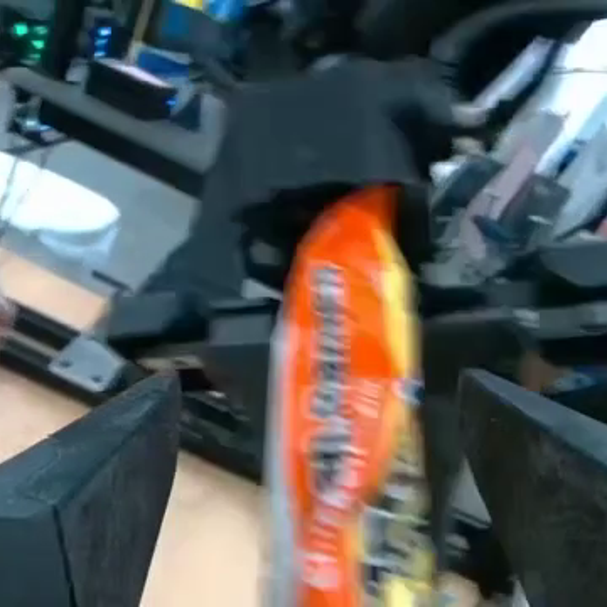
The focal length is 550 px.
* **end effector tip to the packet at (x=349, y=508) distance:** 2 centimetres
